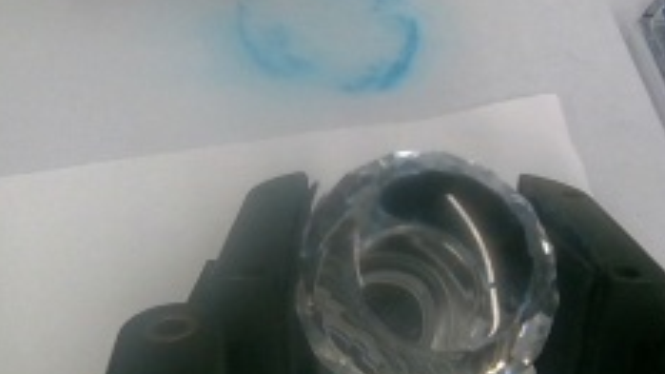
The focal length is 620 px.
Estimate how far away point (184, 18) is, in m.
0.160
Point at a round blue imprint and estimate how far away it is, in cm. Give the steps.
Position in the image: (326, 24)
Edges: (242, 1), (418, 37)
Span in pixels = sqrt((418 - 242)^2 + (37 - 1)^2) = 180 px
Physical span ≈ 4.8 cm
Distance = focal length * physical span / span in pixels = 620 * 4.8 / 180 = 16.5 cm
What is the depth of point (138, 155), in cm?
14.5
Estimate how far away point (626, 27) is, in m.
0.182
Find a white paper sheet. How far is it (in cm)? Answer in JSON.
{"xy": [78, 246], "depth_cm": 13.6}
